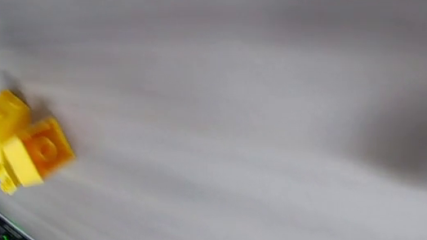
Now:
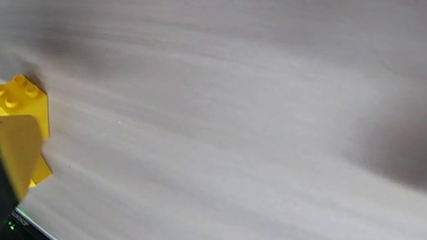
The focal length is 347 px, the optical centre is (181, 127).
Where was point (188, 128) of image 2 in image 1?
[126, 109]
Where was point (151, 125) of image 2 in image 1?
[100, 112]
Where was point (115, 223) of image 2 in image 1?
[88, 216]
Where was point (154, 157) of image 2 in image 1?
[107, 142]
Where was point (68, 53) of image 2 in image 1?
[37, 62]
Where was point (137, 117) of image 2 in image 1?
[90, 108]
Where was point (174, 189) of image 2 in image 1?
[126, 170]
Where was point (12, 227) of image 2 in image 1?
out of view
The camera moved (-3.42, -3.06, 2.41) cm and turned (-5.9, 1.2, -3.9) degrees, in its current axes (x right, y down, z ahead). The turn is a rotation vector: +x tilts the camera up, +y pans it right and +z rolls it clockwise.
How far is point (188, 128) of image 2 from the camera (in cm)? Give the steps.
Match in image 1: (126, 109)
Lens distortion: small
Corrected for the turn = (126, 109) rotated by (5.9, -1.2, 3.9) degrees = (120, 69)
Parallax in x = 120 - 188 = -68 px
Pixels from centre = 120 - 181 = -61 px
Depth = (focal length * move right - pixels from centre * move ahead) / parallax = (347 * (-3.42) - (-61) * 2.41) / (-68) = (-1186.74 - (-147.01)) / (-68) = -1039.73 / (-68) = 15.3 cm
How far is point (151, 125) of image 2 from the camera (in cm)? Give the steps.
Match in image 1: (100, 112)
Lens distortion: small
Corrected for the turn = (100, 112) rotated by (5.9, -1.2, 3.9) degrees = (94, 70)
Parallax in x = 94 - 151 = -57 px
Pixels from centre = 94 - 181 = -87 px
Depth = (focal length * move right - pixels from centre * move ahead) / parallax = (347 * (-3.42) - (-87) * 2.41) / (-57) = (-1186.74 - (-209.67)) / (-57) = -977.07 / (-57) = 17.1 cm
